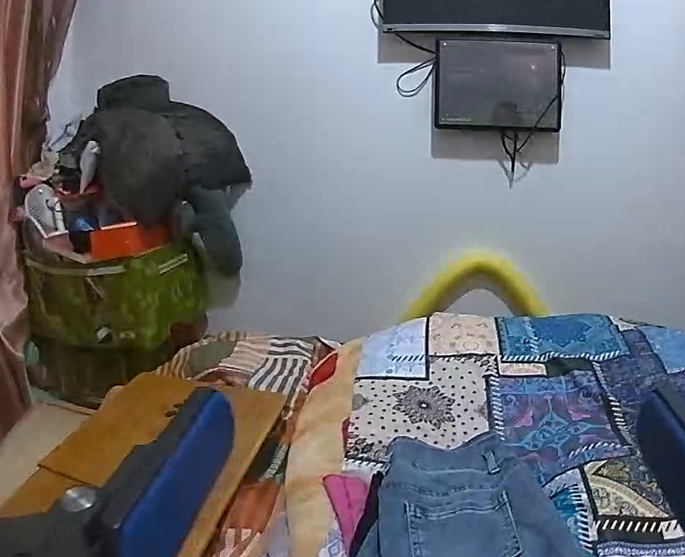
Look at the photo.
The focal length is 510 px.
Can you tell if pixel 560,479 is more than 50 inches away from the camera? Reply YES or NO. NO
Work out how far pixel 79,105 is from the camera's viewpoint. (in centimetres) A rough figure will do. around 188 centimetres
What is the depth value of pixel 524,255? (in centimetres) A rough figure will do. around 163 centimetres
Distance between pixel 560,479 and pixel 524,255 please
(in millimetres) around 1150 millimetres
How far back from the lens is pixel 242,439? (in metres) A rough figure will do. around 0.81 metres
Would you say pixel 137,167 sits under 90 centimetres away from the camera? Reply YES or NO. NO
